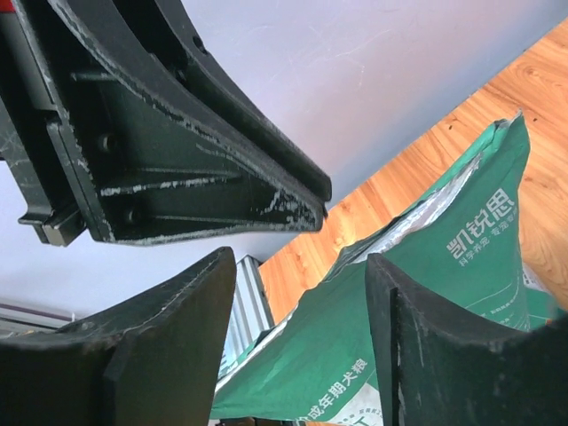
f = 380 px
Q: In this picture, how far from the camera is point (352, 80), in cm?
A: 55.3
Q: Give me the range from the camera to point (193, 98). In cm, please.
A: 13.1
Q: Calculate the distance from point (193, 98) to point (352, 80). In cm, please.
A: 46.9
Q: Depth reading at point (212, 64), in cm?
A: 15.3
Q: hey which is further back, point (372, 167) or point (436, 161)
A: point (372, 167)
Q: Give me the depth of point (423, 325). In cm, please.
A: 7.3
